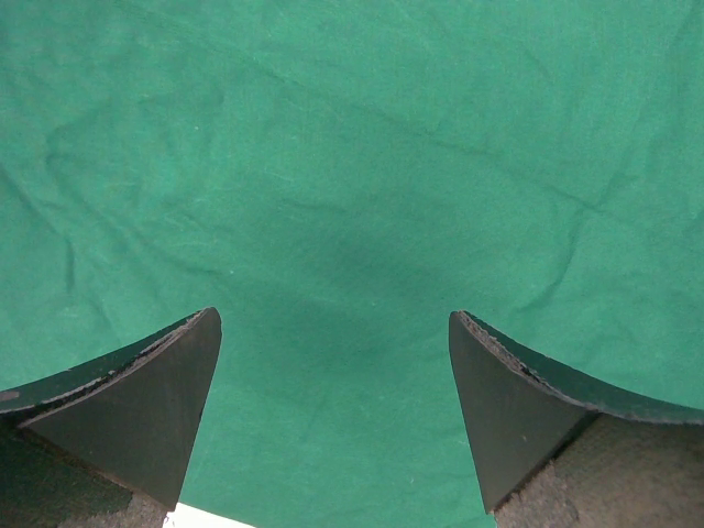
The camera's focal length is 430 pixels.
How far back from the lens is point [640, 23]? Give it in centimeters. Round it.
about 26cm

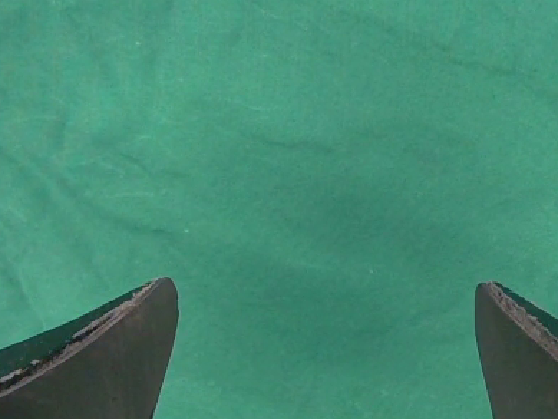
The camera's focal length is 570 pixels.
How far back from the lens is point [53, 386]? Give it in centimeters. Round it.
about 9cm

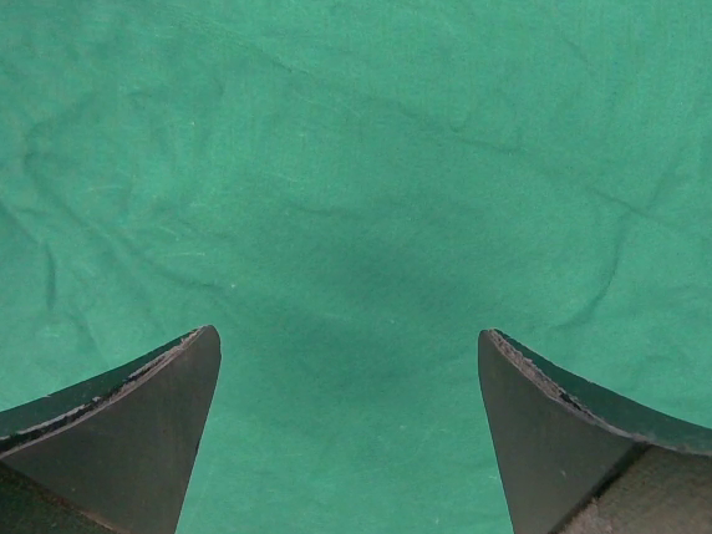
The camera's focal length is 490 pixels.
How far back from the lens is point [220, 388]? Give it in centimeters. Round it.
about 29cm

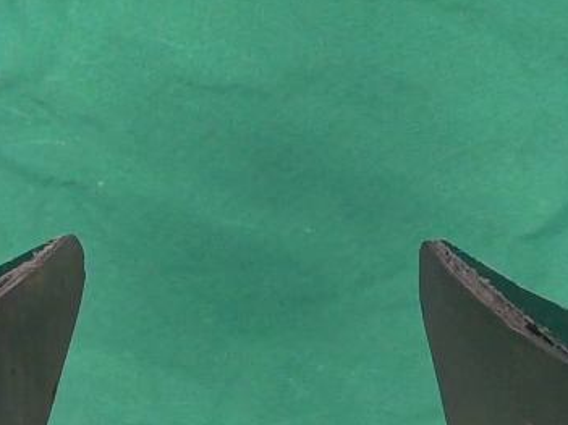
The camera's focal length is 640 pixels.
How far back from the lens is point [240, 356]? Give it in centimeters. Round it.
about 30cm

